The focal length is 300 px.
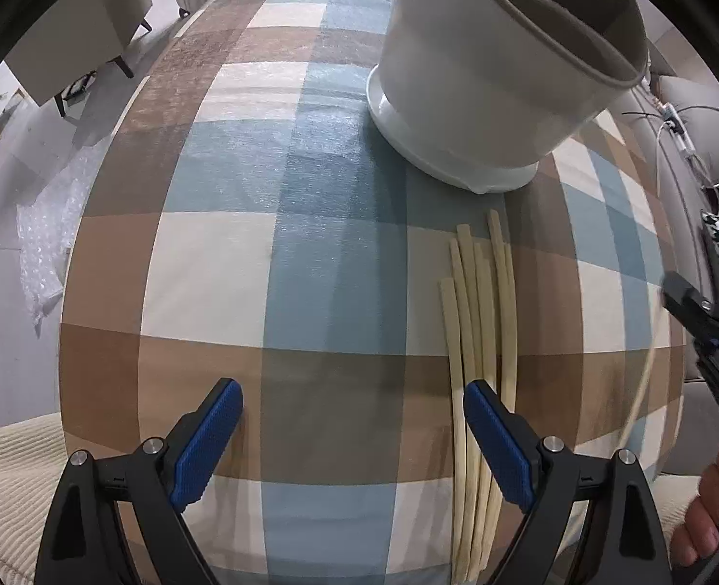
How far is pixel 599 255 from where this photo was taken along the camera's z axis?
169 millimetres

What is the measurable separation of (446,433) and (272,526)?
0.10 meters

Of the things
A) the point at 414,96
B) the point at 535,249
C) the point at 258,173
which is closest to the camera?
the point at 414,96

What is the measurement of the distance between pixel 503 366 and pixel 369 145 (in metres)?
0.14

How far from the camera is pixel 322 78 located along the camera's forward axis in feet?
0.51

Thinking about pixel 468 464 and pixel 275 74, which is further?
pixel 275 74

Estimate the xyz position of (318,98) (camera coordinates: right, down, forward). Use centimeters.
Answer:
(-2.4, -11.8, 15.1)

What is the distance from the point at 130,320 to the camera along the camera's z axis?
0.364ft

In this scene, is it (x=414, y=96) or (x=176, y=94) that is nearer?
(x=414, y=96)

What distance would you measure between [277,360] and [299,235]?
56 mm

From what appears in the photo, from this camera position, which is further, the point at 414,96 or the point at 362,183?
the point at 362,183

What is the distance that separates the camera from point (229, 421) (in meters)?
0.10

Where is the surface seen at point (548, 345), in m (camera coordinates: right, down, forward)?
(0.110, 0.030, 0.145)

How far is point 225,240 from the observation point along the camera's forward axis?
0.415ft

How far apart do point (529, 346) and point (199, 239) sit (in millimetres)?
179

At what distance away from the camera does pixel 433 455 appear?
0.12m

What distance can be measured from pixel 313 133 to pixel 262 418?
14.5 cm

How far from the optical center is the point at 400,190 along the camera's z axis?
0.15 metres

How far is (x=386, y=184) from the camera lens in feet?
0.48

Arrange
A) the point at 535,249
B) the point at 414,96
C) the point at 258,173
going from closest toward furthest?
1. the point at 414,96
2. the point at 258,173
3. the point at 535,249

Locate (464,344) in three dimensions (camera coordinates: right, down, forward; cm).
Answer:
(5.1, 2.5, 13.6)

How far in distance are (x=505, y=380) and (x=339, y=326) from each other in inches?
3.52

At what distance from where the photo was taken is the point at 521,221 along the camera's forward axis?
15.7 centimetres
